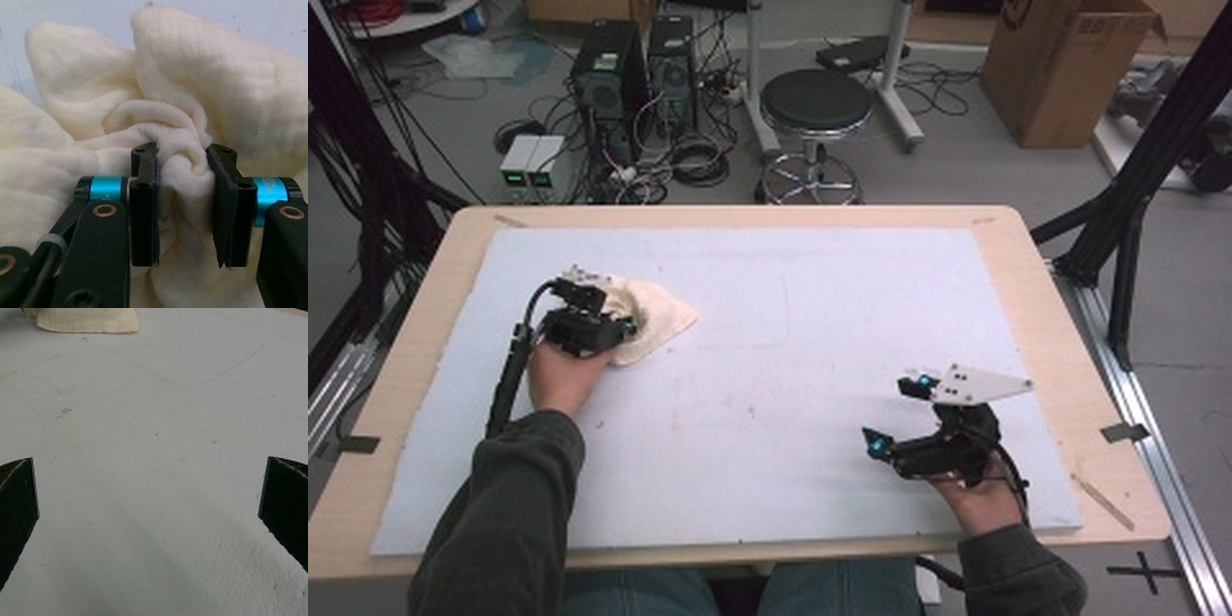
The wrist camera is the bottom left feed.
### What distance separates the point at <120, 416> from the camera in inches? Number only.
9.3

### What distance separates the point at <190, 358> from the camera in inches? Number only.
12.0

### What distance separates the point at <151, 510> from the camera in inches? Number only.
6.9

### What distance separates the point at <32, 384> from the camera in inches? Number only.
10.3

